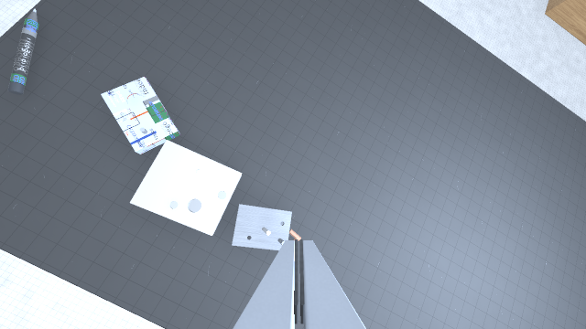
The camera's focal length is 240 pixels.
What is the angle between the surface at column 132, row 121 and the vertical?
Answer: 90°
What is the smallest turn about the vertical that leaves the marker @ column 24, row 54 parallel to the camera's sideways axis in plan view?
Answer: 89°
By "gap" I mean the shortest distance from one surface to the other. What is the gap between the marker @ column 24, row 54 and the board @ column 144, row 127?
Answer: 10.1 centimeters
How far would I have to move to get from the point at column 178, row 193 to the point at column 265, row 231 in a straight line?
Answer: 14.9 centimeters
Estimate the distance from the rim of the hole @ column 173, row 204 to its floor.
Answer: 0.5 centimeters
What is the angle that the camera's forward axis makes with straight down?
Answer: 16°
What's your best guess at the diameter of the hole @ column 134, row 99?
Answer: 2.0 centimeters
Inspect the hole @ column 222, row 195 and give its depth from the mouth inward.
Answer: 0.6 centimeters
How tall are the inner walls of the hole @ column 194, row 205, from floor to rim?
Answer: 1.3 centimeters
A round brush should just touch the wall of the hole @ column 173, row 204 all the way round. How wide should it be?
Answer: 1.1 centimeters
